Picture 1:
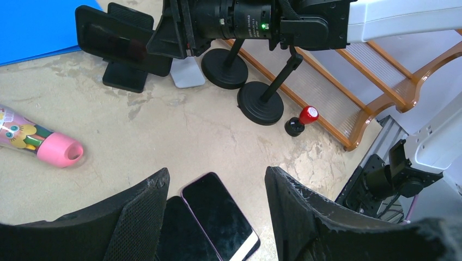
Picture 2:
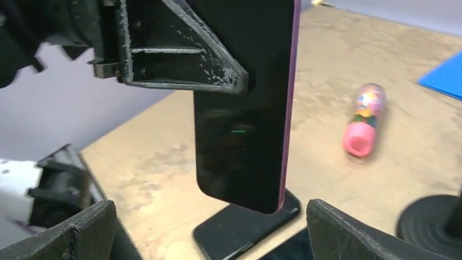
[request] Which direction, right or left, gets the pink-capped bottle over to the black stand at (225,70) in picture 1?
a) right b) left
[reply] a
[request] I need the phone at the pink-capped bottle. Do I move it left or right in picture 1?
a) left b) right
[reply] a
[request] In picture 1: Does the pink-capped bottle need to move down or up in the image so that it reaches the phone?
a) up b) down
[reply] b
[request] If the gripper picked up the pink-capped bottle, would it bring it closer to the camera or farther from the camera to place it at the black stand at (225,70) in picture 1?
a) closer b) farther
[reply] b
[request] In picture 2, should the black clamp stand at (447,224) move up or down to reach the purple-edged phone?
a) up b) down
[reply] a
